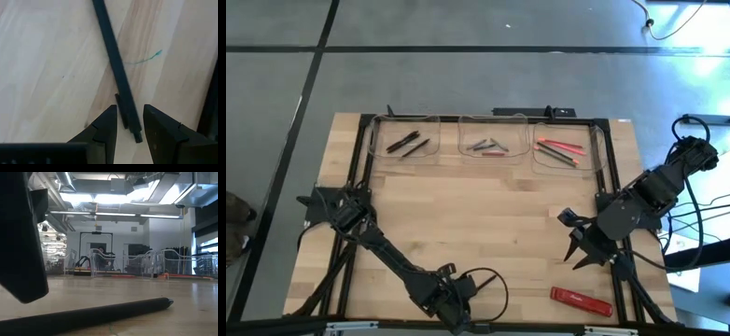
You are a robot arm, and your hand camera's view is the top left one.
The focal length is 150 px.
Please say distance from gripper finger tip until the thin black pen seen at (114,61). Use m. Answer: ~0.045 m
